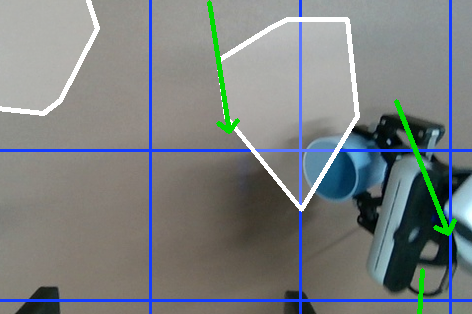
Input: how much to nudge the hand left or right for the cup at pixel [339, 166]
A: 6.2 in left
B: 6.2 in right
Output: B
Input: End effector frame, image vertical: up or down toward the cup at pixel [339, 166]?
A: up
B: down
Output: A
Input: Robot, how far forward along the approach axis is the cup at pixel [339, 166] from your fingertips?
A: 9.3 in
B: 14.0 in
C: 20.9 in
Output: A
